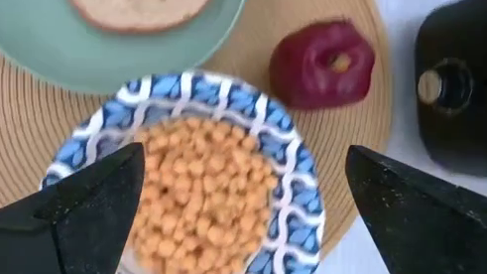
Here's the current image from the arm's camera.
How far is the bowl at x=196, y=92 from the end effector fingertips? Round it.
5 inches.
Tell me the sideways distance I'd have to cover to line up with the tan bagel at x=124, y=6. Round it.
Close to 3 inches left.
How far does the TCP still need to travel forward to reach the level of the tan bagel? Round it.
Roughly 5 inches ahead of the tips.
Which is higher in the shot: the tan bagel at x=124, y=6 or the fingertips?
In the shot, the tan bagel at x=124, y=6 appears higher than the fingertips.
